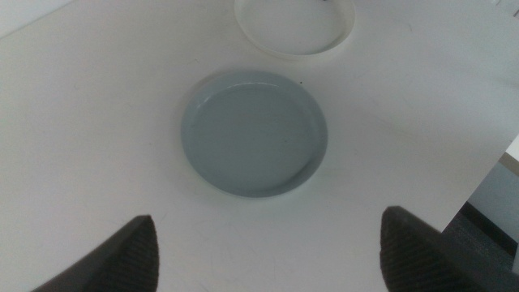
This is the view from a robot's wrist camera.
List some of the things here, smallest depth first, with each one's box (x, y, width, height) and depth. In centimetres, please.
gray plate: [182, 71, 146, 127]; 49.4 cm
white round container: [234, 0, 121, 60]; 60.3 cm

